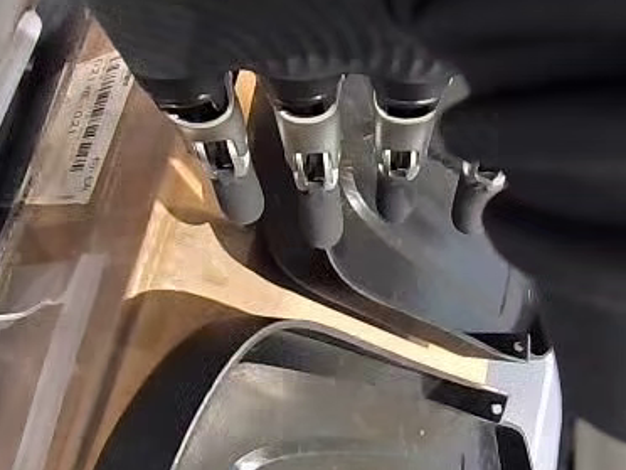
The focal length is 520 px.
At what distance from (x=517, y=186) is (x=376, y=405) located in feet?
0.702

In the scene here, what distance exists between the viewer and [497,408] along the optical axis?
24.1 cm

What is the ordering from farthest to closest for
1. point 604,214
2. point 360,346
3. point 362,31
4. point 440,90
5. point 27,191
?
point 27,191 > point 360,346 > point 440,90 > point 362,31 > point 604,214

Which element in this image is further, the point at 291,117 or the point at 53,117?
the point at 53,117

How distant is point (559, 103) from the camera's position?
0.053 m

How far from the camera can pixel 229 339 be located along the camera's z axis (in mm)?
156

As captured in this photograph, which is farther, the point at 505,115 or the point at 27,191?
the point at 27,191

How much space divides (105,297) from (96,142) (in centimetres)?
8.5

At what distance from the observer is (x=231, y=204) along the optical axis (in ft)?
0.557

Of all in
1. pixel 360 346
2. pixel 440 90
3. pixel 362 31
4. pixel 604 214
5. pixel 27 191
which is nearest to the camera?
pixel 604 214

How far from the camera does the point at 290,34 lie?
82mm

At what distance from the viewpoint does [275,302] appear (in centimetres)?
22.4

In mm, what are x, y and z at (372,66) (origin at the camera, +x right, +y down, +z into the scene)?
(9, -25, 87)

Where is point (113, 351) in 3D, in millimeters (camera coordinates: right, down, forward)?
(-68, 40, 180)

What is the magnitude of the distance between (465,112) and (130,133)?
189 millimetres

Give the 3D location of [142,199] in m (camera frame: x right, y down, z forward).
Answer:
(-0.062, -0.012, 0.203)

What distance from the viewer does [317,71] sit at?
0.091 m

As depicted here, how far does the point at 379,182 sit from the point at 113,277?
10.0 centimetres

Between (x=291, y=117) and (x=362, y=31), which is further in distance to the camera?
(x=291, y=117)

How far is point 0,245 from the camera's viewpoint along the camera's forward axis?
26.5cm

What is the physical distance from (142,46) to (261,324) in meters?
0.087

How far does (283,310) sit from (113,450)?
9.4cm

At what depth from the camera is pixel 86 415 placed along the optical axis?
0.173m
